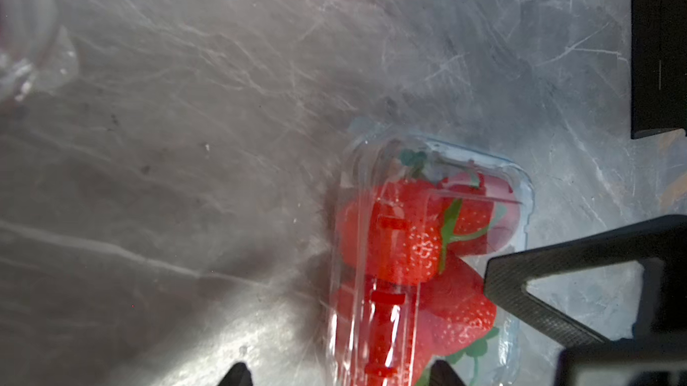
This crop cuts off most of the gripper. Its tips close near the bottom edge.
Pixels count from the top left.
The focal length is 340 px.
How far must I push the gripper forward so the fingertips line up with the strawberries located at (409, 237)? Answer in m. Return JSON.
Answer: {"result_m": 0.040}
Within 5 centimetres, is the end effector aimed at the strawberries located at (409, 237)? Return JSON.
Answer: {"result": true}
